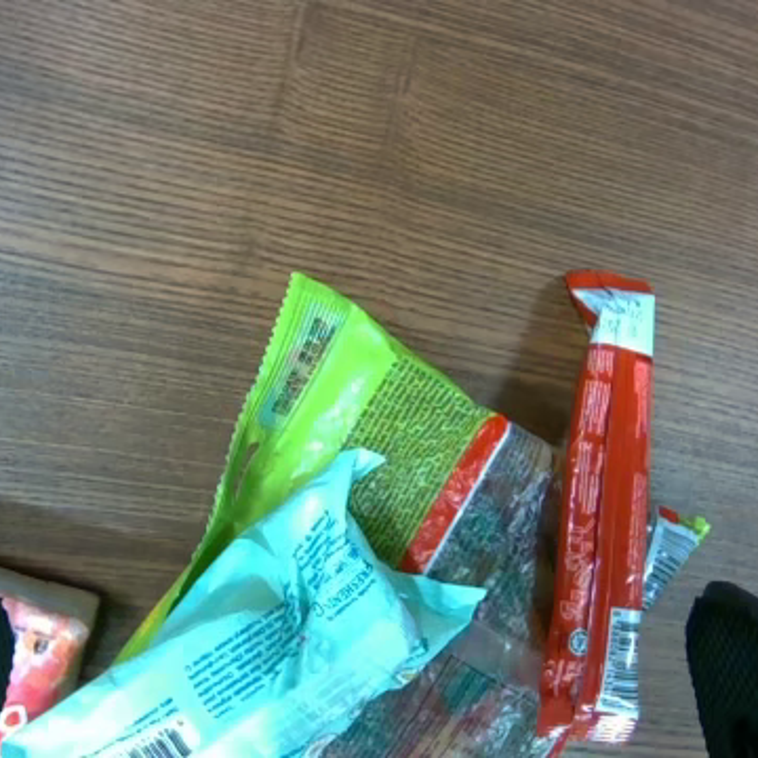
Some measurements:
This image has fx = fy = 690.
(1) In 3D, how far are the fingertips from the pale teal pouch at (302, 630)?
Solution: Something like 9.0 cm.
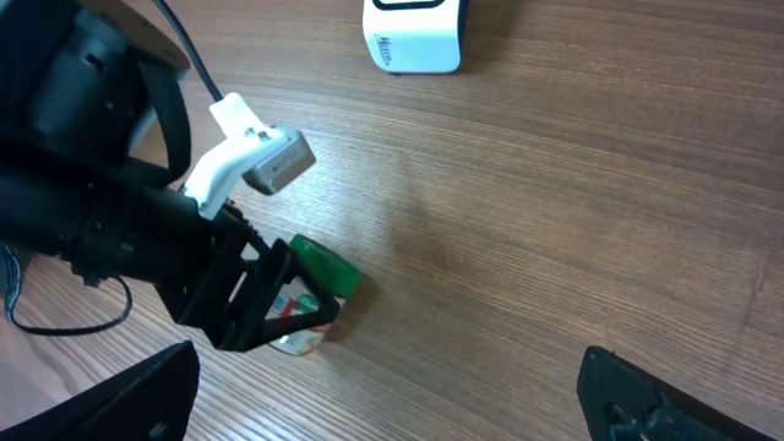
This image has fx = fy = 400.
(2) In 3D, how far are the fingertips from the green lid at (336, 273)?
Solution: Something like 22.5 cm.
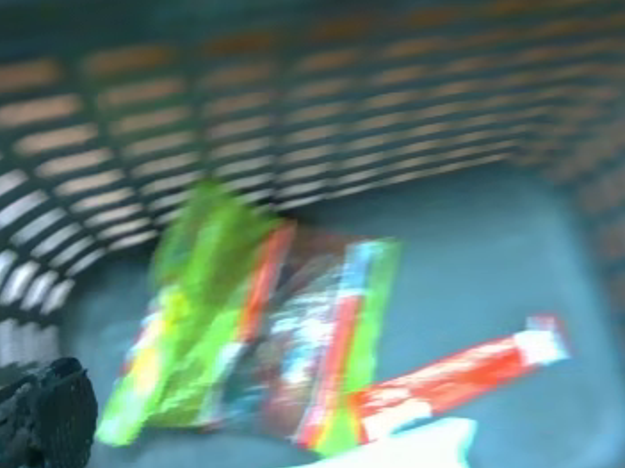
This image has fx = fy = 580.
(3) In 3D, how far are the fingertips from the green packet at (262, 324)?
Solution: Something like 28.4 cm.
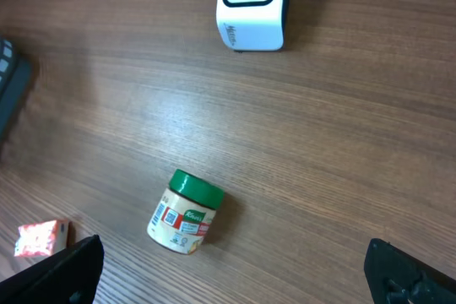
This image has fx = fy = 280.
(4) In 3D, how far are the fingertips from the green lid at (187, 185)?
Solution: Something like 21.4 cm.
